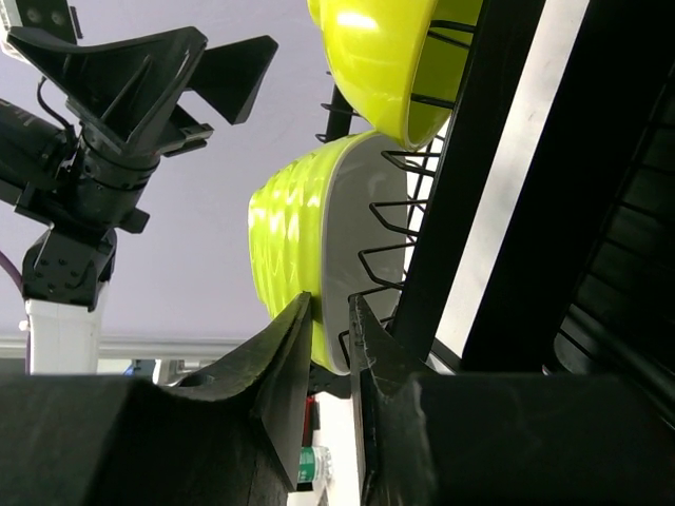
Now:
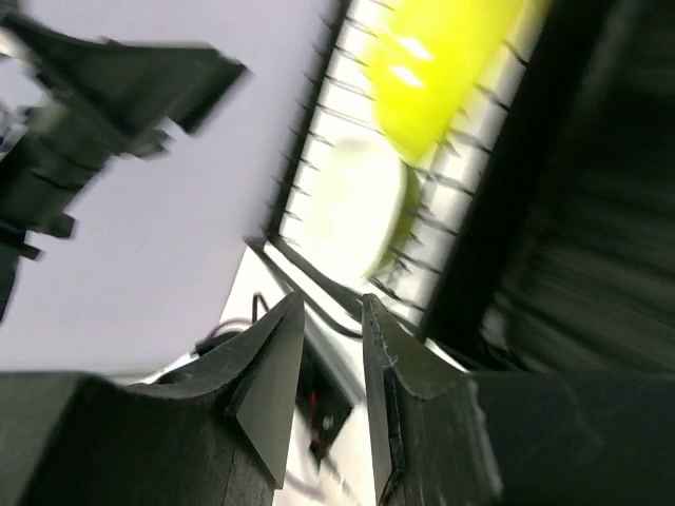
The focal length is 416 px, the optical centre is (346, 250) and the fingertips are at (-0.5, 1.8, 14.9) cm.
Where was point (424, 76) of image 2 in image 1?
[376, 15]
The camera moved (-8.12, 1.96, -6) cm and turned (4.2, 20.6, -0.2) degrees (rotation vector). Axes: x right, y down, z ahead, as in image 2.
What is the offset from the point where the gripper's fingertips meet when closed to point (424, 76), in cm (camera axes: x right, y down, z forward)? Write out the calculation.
In image 1: (376, 15)
Lens distortion: small
Without the rotation = (376, 15) rotated by (-4.2, -20.6, 0.2) degrees = (225, 46)
Shift in x = 225 - 424 = -199 px
Pixels from centre = 225 - 346 = -121 px
Depth = (focal length * move right - pixels from centre * move ahead) / shift = (416 * (-8.12) - (-121) * (-6)) / (-199) = (-3377.92 - 726) / (-199) = -4103.92 / (-199) = 20.6 cm
Right of the camera = (x - centre x) * depth / focal length = (424 - 346) * 20.6 / 416 = 3.9 cm
Down from the camera = (y - centre y) * depth / focal length = (76 - 250) * 20.6 / 416 = -8.6 cm
Offset = (right, down, depth) - fingertips = (3.9, -8.6, 20.6) - (-0.5, 1.8, 14.9) = (4.4, -10.4, 5.7) cm
Between the fingers? no
